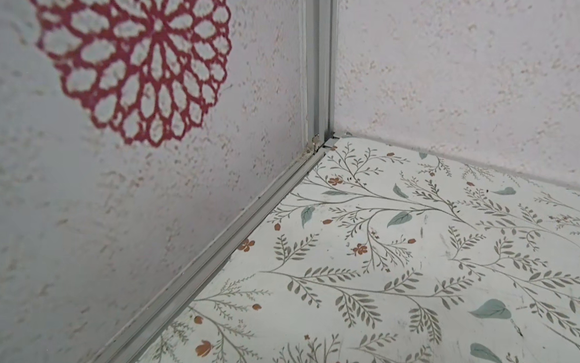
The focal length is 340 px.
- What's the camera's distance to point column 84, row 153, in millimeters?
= 260
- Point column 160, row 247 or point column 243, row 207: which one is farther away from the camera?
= point column 243, row 207
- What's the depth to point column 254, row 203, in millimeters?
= 450
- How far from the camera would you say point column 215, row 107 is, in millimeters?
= 357
